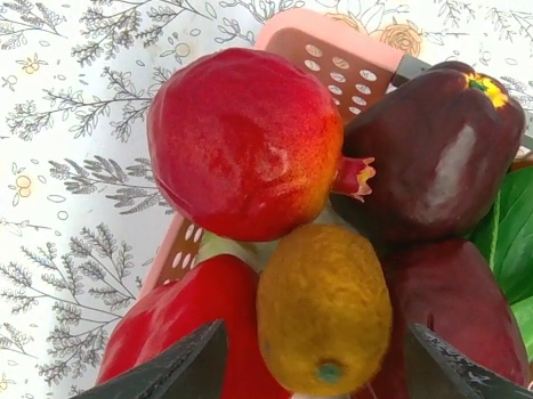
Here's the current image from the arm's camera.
is the red pepper at pixel (212, 295) left or right of the basket at pixel (353, 63) in this picture?
(1) right (2) left
-> 2
Which direction in the image, down or up, should the basket at pixel (353, 63) be moved toward the red pepper at pixel (212, 295)?
(1) up (2) down
-> 2
